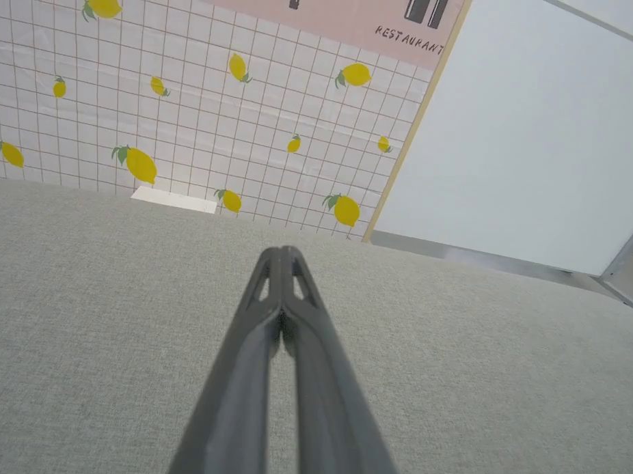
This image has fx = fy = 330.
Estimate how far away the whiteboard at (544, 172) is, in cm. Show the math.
Real size ≈ 77.1 cm
Endpoints: (508, 256), (607, 31)
Size in the image = sqrt((607 - 508)^2 + (256 - 31)^2) = 246 px
Distance = focal length * real size / size in the image = 330 * 77.1 / 246 = 103.4 cm
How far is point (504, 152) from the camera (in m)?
1.065
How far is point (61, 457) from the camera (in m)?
0.166
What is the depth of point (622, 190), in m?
1.138
